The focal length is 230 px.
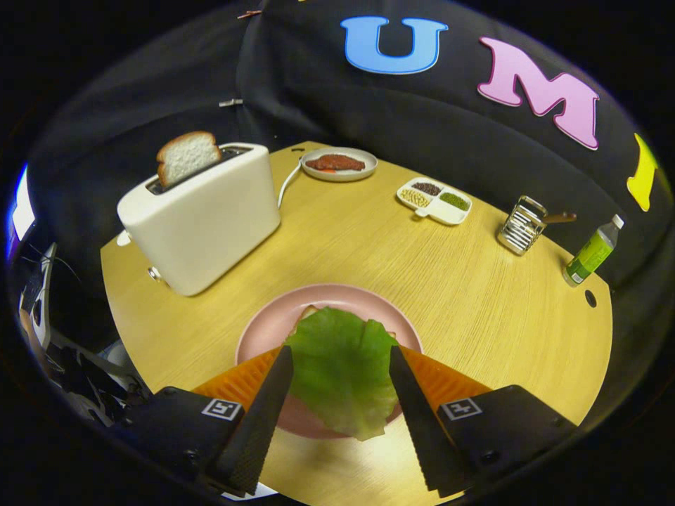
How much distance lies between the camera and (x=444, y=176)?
0.57 meters

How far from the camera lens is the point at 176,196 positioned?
18.4 centimetres

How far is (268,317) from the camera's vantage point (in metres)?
0.23

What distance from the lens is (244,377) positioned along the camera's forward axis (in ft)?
0.32

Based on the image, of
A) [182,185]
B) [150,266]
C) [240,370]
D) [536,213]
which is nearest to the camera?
[240,370]

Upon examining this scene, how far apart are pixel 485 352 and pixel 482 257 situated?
197 millimetres

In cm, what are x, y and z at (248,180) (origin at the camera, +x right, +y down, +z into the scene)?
(-11.1, -10.3, 26.0)

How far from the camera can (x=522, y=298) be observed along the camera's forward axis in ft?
0.92

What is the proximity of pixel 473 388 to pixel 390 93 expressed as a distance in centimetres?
71.8

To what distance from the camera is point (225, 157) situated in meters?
0.26

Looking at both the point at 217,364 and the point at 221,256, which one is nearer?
the point at 217,364

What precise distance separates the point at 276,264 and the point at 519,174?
2.021 ft

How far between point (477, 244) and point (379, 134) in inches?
18.72

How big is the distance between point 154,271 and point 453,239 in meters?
0.47

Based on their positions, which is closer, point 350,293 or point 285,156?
point 350,293

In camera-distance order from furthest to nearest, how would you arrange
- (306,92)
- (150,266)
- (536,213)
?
(306,92) → (536,213) → (150,266)

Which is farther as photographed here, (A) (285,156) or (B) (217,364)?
(A) (285,156)

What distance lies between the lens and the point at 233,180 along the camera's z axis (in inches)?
9.41

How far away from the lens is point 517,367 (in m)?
0.20

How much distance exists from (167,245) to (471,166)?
66.7 cm

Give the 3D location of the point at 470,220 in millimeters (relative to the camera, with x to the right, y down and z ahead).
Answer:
(279, -82, 427)

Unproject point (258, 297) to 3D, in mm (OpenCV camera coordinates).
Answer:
(-102, 65, 278)

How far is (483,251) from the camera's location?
14.08 inches
